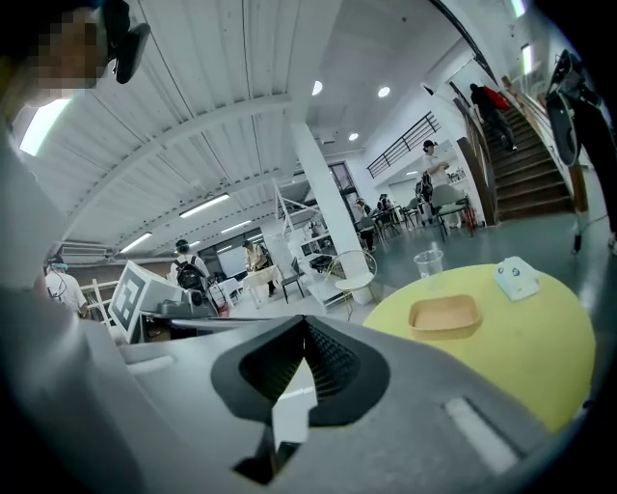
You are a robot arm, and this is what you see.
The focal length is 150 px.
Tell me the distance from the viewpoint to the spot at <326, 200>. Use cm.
Approximately 178.2cm.
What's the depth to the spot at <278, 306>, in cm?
I'd estimate 277.5cm.
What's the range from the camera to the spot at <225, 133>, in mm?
1603mm.
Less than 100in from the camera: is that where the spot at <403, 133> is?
No
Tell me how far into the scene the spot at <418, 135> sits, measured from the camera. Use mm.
The camera is 4046mm from the spot at <418, 135>.
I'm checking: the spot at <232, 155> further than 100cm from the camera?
Yes
